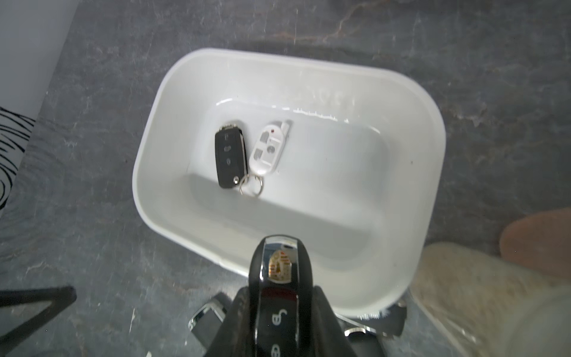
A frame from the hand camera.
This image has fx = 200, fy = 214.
The spot at pixel 194,57 has a depth from the camera of 194 mm.
The spot at pixel 244,153 sits deeper in the scene than the spot at pixel 419,110, by 88 mm.
Weighing the spot at pixel 415,238 against the spot at pixel 253,200 for camera distance, the nearer is the spot at pixel 415,238.
From the viewpoint of this photo, the spot at pixel 255,297 is 82 mm away.
Looking through the camera, the spot at pixel 317,95 is about 192 mm away.
